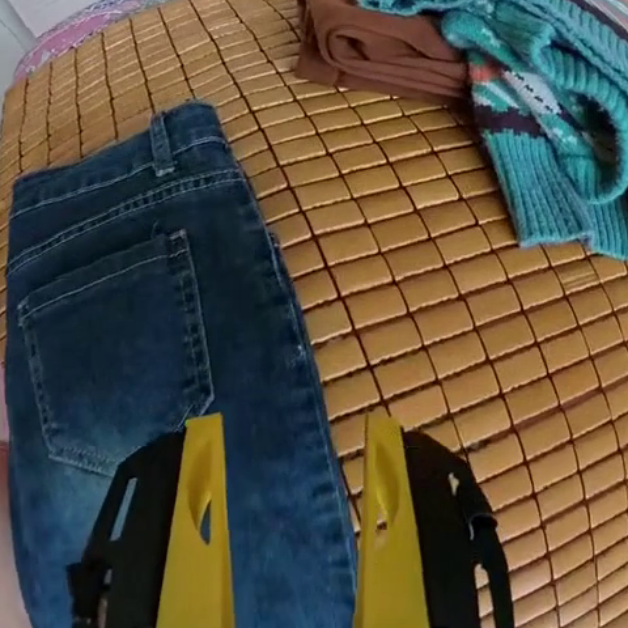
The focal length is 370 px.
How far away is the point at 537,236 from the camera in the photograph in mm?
258

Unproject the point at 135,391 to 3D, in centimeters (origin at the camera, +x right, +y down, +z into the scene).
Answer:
(-12.0, 4.7, 22.5)

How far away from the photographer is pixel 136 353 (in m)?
0.232

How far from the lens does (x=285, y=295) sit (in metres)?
0.245

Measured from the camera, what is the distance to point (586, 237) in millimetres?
255

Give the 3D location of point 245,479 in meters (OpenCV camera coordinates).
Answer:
(-0.043, 0.100, 0.207)

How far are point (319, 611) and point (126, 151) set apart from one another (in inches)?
15.55

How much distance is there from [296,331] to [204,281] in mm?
72

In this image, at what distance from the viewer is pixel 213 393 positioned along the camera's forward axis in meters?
0.222

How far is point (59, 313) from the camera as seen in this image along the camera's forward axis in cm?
24.6

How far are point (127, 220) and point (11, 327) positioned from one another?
5.25 inches

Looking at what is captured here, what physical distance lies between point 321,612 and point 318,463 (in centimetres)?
9.8

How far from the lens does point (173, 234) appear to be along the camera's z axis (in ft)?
0.857

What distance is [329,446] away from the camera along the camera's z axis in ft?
0.696

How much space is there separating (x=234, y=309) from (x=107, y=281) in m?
0.103

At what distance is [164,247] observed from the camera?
0.257 meters

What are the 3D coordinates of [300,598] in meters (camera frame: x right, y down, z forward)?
(-0.007, 0.172, 0.180)

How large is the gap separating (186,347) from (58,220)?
0.601ft
